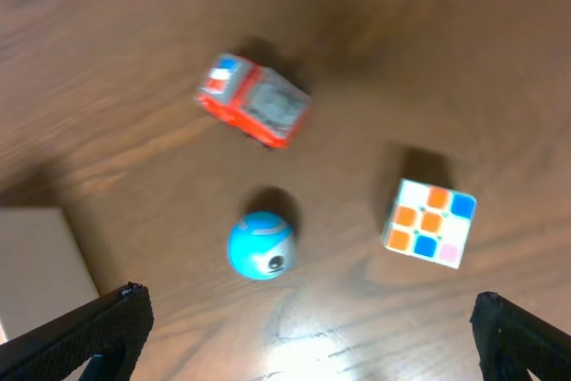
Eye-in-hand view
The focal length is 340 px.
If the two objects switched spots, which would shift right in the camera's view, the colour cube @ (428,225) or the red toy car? the red toy car
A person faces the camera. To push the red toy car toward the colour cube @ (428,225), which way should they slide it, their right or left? left
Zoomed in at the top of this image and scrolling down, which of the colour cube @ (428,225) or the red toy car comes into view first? the red toy car
